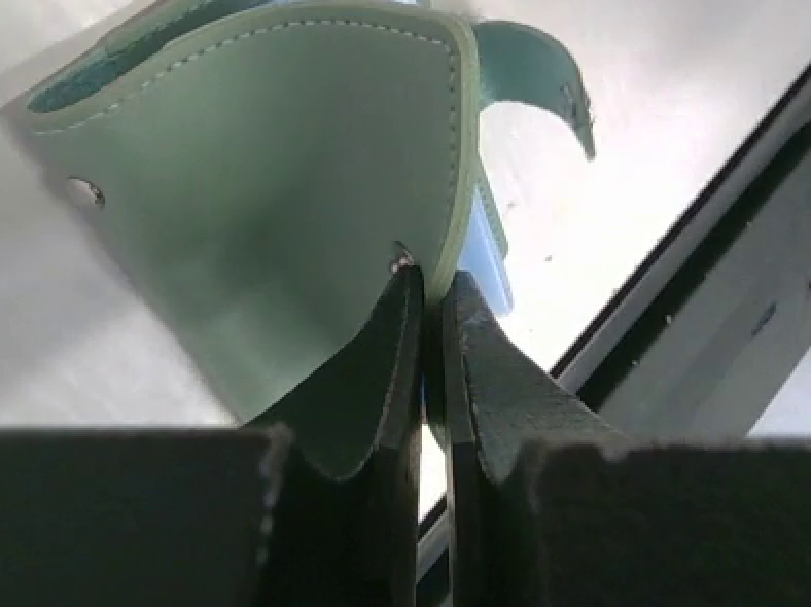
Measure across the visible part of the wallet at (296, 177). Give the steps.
Actual size ≈ 10.1 cm
Edge pixels: (141, 291), (508, 23)
Size in pixels = √((508 − 141)² + (291 − 23)²) = 454 px
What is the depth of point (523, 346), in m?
0.247
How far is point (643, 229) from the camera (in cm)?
27.1
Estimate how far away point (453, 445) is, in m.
0.073
